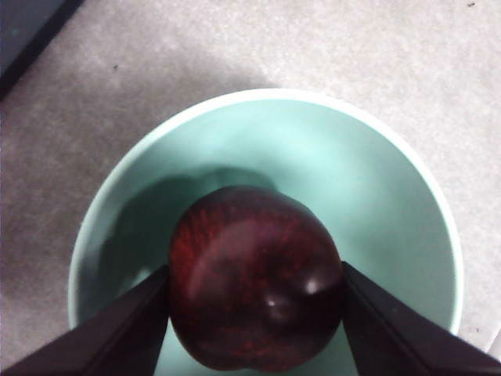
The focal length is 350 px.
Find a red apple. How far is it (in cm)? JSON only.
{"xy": [256, 293], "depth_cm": 10.0}
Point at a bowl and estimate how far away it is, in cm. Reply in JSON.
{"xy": [307, 145], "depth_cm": 14.1}
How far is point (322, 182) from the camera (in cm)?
15.4
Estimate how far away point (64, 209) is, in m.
0.153
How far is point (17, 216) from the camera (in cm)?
15.1
